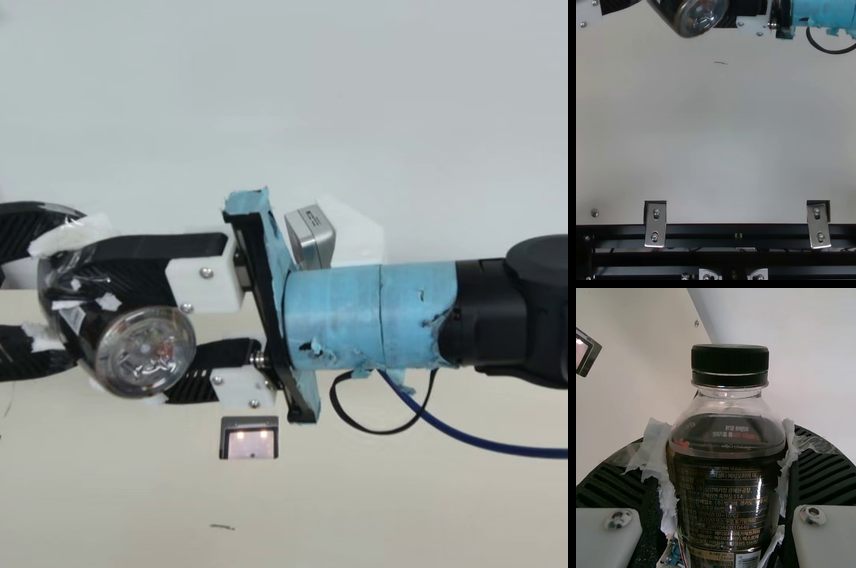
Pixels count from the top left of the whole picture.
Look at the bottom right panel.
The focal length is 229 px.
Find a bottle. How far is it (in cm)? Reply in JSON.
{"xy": [723, 492], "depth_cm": 9.4}
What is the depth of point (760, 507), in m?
0.099
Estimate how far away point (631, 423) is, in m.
0.445
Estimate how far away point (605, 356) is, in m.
0.331
